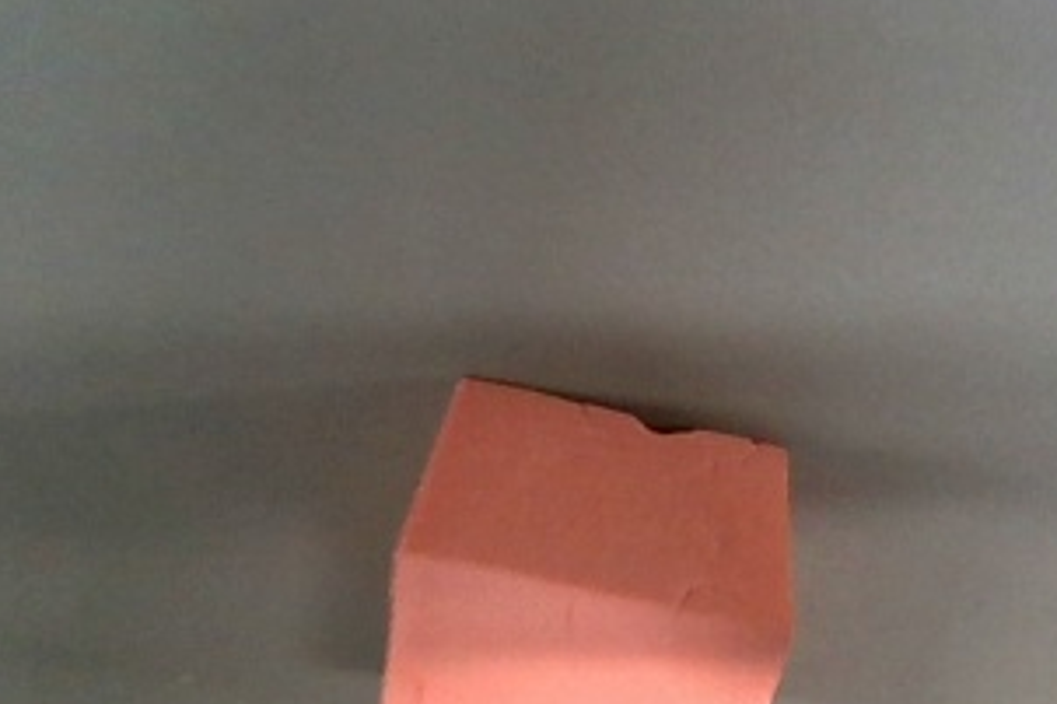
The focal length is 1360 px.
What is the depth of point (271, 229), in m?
0.246
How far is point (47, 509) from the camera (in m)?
0.274
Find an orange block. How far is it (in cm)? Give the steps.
Location: (593, 569)
Endpoints: (394, 606), (779, 680)
Span in the image = sqrt((779 - 394)^2 + (680 - 606)^2) = 392 px
Real span ≈ 6.1 cm
Distance = focal length * real span / span in the image = 1360 * 6.1 / 392 = 21.2 cm
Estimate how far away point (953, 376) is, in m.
0.255
